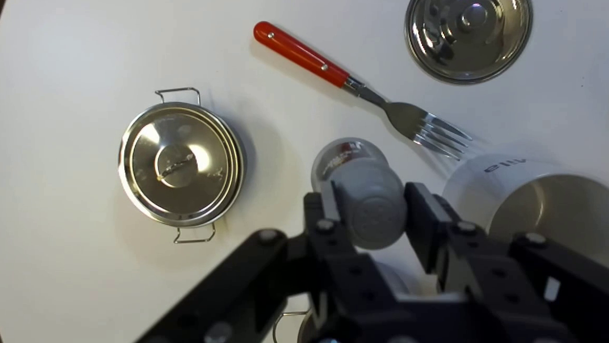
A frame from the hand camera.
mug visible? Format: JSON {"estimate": true}
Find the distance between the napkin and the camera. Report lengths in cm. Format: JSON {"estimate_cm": null}
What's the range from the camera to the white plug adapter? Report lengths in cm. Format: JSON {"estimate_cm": null}
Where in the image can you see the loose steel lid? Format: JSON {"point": [466, 28]}
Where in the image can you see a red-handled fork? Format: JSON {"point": [299, 53]}
